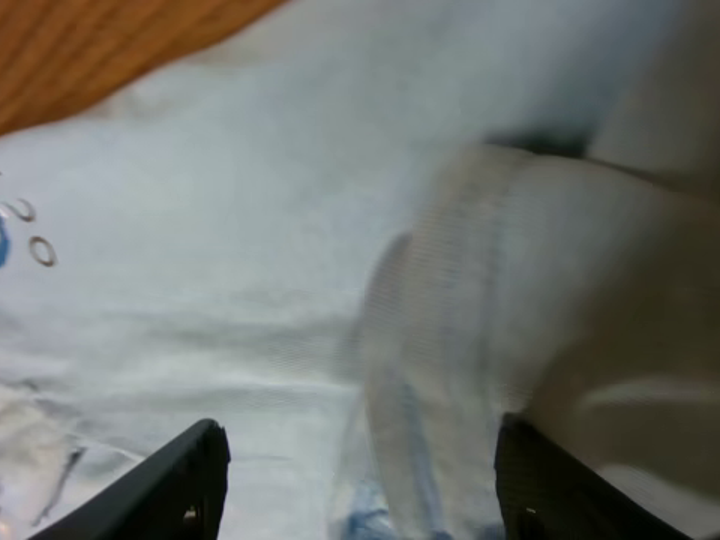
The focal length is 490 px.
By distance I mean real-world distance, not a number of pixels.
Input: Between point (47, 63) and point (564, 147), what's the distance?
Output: Roughly 6.7 in.
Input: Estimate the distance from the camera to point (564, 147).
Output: Maybe 4.2 in.
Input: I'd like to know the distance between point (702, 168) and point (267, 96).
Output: About 4.1 in, straight-line.
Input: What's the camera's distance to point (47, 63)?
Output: Roughly 6.6 in from the viewpoint.
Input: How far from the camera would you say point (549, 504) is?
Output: That's 2.8 in.
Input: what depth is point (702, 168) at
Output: I'd estimate 3.8 in.
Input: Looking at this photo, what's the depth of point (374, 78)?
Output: 4.7 in.
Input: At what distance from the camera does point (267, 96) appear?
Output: Point (267, 96) sits about 5.3 in away.
